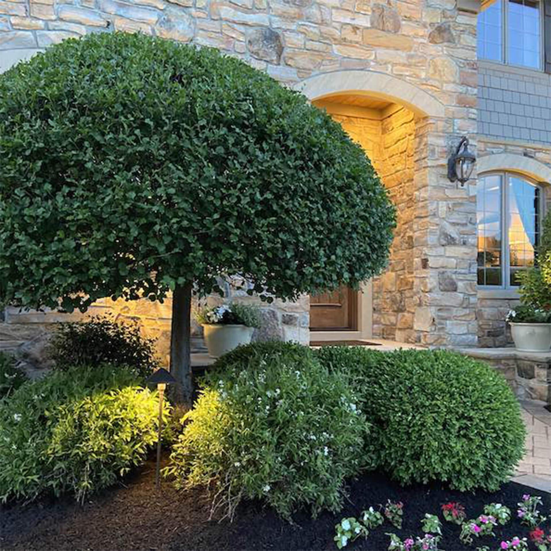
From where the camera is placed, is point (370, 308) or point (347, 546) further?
point (370, 308)

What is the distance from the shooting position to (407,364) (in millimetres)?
2695

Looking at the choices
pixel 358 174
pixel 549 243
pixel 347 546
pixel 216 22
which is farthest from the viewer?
pixel 549 243

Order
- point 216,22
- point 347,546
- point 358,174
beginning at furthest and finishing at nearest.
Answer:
point 216,22
point 358,174
point 347,546

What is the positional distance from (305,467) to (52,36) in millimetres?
3857

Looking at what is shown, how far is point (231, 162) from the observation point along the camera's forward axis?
81.0 inches

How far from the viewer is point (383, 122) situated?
6.16 metres

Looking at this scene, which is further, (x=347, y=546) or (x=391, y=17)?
(x=391, y=17)

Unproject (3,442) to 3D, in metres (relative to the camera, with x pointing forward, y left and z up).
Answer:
(2.27, 1.21, -0.75)

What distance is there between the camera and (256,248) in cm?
216

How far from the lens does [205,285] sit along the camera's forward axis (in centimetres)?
230

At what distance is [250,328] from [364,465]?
1821mm

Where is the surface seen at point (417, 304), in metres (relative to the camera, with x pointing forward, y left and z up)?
(5.40, -1.50, -0.31)

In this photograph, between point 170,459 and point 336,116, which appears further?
point 336,116

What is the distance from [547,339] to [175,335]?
4.15 metres

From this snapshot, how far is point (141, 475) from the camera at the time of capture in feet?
8.22

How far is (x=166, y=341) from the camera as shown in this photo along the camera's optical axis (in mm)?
4367

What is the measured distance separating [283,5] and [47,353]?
146 inches

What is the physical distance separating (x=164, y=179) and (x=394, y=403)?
1.55 m

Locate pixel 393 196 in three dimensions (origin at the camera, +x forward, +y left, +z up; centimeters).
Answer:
(595, -137, 92)

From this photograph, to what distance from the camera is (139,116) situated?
6.70 feet

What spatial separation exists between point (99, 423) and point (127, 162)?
1.14 meters

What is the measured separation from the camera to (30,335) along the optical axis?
411 cm
